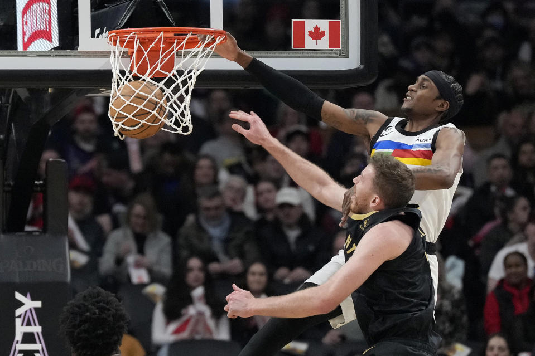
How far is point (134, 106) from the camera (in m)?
8.719
